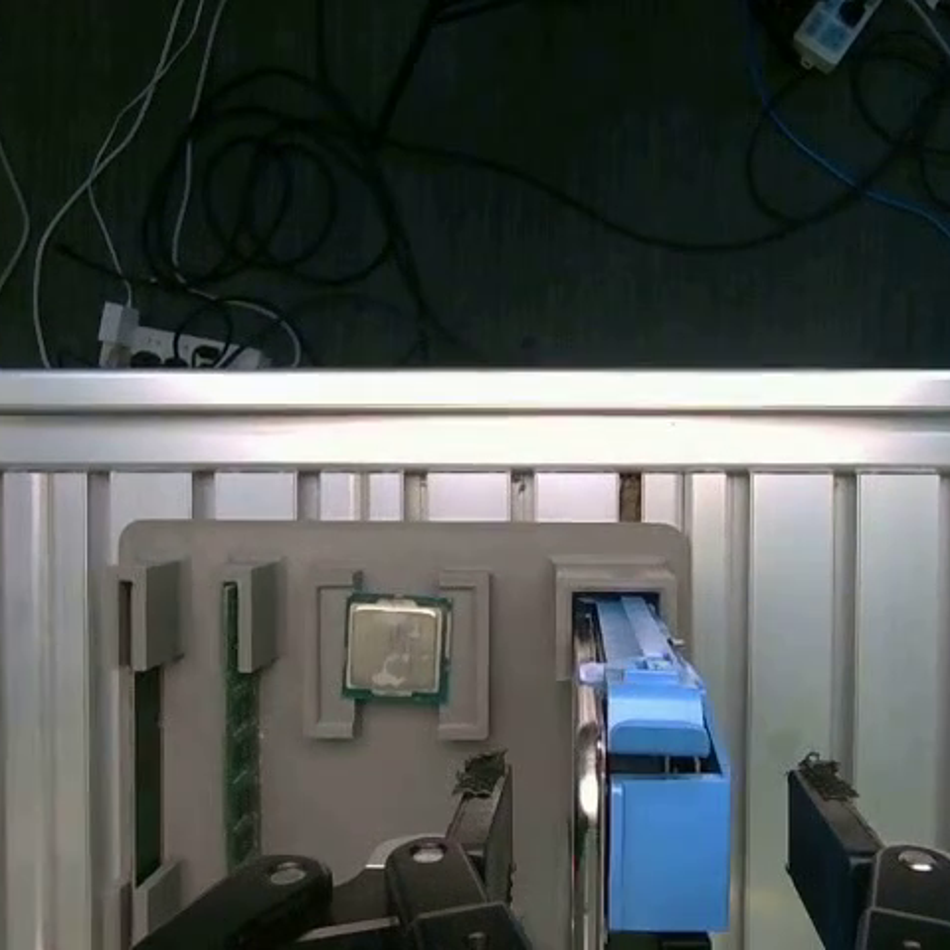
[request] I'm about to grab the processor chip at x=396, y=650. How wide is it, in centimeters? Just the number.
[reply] 3.6
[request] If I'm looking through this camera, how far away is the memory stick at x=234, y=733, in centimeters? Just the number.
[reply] 26.3
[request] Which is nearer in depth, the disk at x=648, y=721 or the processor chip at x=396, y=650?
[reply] disk
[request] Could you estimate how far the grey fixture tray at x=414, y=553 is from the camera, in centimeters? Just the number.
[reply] 28.1
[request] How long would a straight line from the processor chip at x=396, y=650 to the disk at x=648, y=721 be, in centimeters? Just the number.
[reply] 15.5
